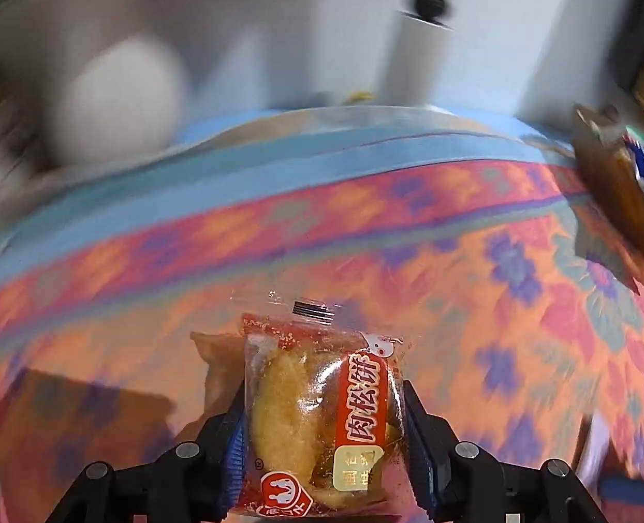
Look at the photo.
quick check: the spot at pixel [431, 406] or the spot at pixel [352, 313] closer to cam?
spot at pixel [431, 406]
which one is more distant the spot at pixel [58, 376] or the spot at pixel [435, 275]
spot at pixel [435, 275]
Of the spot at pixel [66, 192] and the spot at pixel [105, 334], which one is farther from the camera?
spot at pixel [66, 192]
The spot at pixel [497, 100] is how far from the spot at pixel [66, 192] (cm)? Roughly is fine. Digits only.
49
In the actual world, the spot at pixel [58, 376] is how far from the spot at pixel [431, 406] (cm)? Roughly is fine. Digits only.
18
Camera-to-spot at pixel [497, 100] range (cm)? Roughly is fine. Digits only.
36
